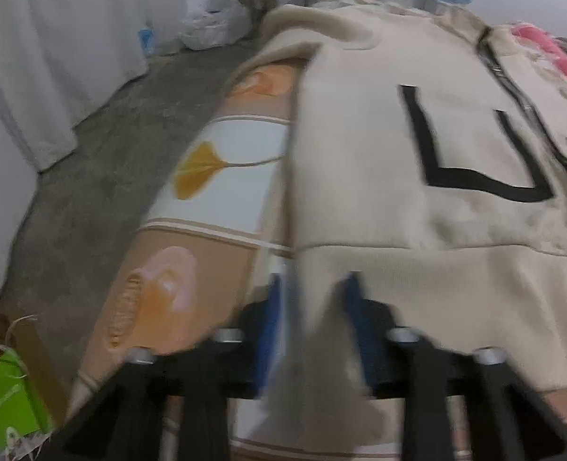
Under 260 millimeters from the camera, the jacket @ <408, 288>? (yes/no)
Yes
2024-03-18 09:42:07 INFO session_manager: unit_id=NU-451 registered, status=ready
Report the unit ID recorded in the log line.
The unit ID recorded in the log line is NU-451.
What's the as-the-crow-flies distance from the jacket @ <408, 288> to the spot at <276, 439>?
88 millimeters
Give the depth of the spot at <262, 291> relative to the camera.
127 millimeters
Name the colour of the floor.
Dark grey
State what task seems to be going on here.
The gripper seems to be about to handle or fold a garment laid out flat.
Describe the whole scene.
A beige garment with black strips and a zip lies spread out on a patterned, tiled-looking cloth with leaf designs. Two dark gripper fingers reach in from the bottom edge. A grey floor, pale hanging fabric and a bright green item are visible on the left, with a clear plastic bag near the top.
